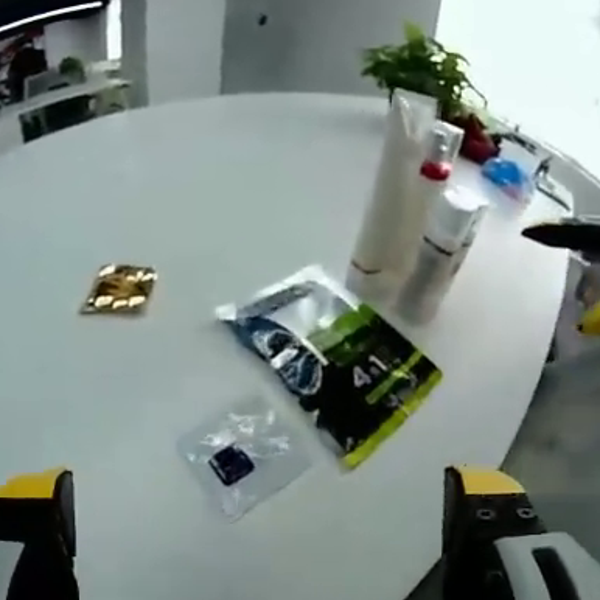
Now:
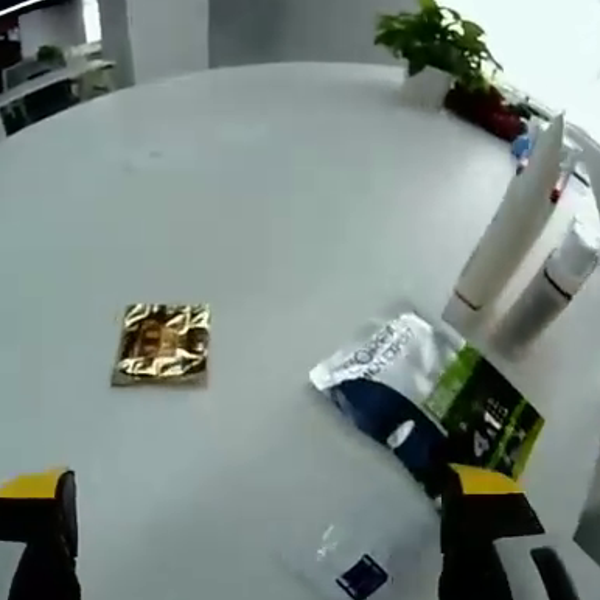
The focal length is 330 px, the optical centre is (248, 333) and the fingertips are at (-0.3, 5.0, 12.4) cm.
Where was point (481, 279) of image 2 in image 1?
[367, 244]
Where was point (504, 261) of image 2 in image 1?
[381, 226]
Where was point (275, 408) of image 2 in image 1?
[191, 332]
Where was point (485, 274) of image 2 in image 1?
[367, 239]
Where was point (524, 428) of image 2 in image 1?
[417, 375]
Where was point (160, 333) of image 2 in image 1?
[120, 282]
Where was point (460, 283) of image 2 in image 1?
[354, 252]
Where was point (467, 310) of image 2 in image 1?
[361, 275]
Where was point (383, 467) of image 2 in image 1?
[265, 381]
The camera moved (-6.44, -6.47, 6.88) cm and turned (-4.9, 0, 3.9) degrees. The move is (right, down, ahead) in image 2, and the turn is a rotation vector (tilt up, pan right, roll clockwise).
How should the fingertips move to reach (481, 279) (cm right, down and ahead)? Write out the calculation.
Same point in image 1: (367, 244)
Lens distortion: too large to triangulate
Depth by eye ≈ 17.8 cm
Right of the camera ≈ 15.5 cm
Down from the camera ≈ -3.6 cm
From the fingertips = (right, down, depth) - fingertips = (15.5, -3.6, 17.8) - (-0.3, 5.0, 12.4) = (15.8, -8.6, 5.4) cm
Between the fingers? no
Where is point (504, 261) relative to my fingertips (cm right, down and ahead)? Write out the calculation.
Same point in image 1: (381, 226)
Lens distortion: too large to triangulate
Depth by eye ≈ 15.8 cm
Right of the camera ≈ 16.1 cm
Down from the camera ≈ -4.5 cm
From the fingertips = (right, down, depth) - fingertips = (16.1, -4.5, 15.8) - (-0.3, 5.0, 12.4) = (16.4, -9.5, 3.4) cm
Between the fingers? no
